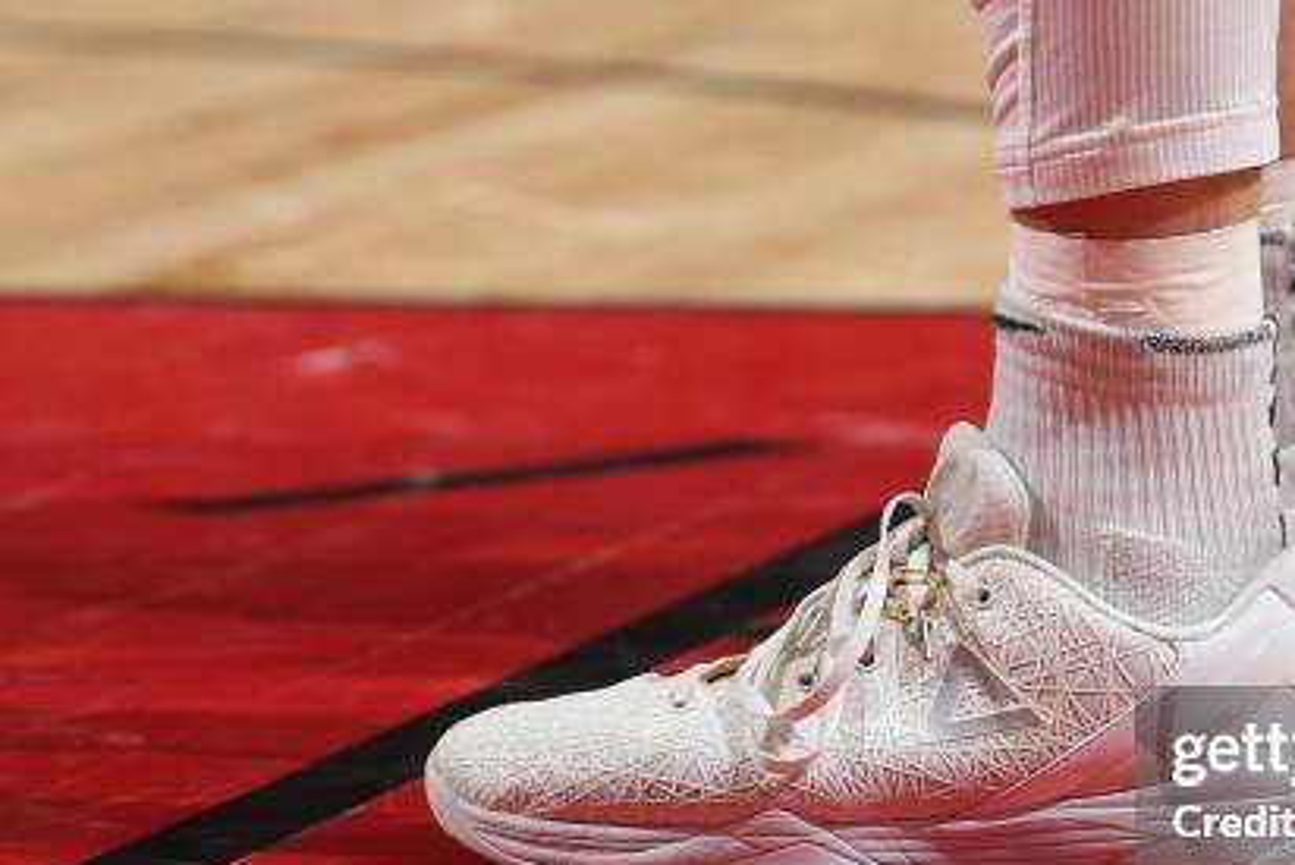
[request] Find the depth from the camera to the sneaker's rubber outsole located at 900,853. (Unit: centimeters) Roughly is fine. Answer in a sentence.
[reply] The sneaker's rubber outsole located at 900,853 appears at a camera distance of 212 cm.
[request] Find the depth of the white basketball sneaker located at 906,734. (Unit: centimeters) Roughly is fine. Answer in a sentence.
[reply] The white basketball sneaker located at 906,734 appears at a camera distance of 211 cm.
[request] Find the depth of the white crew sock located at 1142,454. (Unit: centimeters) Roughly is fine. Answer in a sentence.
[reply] The white crew sock located at 1142,454 appears at a camera distance of 210 cm.
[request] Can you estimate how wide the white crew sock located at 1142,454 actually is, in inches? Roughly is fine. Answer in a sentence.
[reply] The real width of the white crew sock located at 1142,454 is roughly 4 in.
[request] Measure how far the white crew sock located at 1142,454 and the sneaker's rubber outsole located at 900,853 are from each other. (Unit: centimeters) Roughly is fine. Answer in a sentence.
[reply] The actual distance between the white crew sock located at 1142,454 and the sneaker's rubber outsole located at 900,853 is close to 16 cm.
